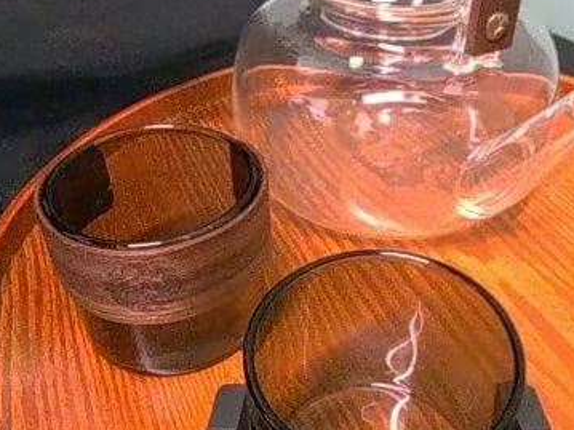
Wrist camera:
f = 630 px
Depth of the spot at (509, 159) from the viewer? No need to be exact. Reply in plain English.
Looking through the camera, the spot at (509, 159) is about 22 cm away.
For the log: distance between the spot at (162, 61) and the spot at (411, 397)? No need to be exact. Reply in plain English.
Between the spot at (162, 61) and the spot at (411, 397), the distance is 30 cm.
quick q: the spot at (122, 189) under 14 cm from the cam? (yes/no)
no
